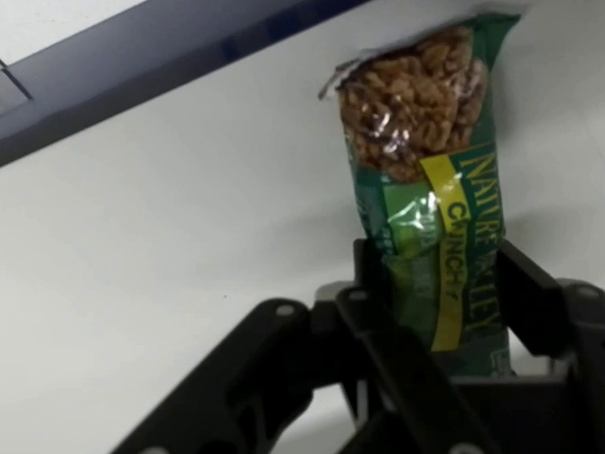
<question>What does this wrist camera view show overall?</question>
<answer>A black gripper is positioned around a green Nature Valley Crunchy snack packet above a plain white surface. A dark blue-grey strip runs diagonally across the top left corner.</answer>
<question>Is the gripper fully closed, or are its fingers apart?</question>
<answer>The gripper's fingers are apart, with a snack packet between them.</answer>
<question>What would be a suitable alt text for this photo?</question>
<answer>A black robotic gripper at a green Nature Valley Crunchy packet over a white surface.</answer>
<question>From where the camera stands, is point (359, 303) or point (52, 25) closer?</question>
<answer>Point (359, 303)</answer>
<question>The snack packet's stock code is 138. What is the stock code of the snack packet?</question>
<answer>138</answer>
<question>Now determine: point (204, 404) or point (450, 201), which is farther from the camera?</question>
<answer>Point (450, 201)</answer>
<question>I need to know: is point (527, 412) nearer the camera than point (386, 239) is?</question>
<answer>Yes</answer>
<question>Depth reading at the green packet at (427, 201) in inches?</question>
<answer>5.4 inches</answer>
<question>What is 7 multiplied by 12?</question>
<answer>84</answer>
